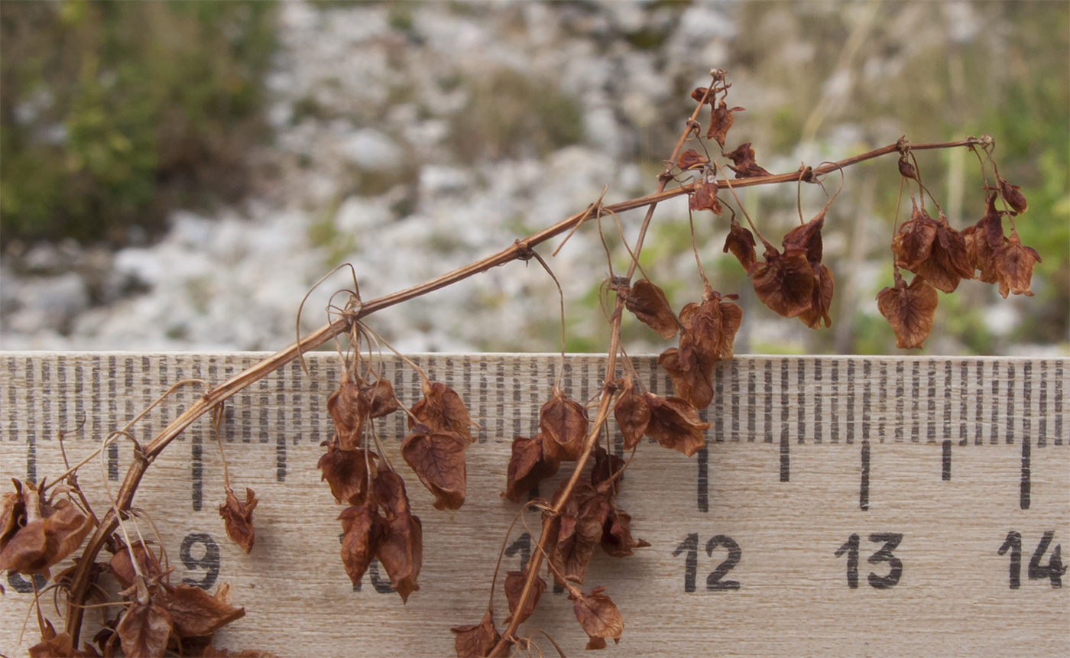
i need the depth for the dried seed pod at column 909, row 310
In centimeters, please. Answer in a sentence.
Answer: It's about 6.2 centimeters away.
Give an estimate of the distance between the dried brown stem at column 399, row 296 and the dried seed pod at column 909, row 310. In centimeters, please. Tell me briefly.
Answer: About 3.1 centimeters, straight-line.
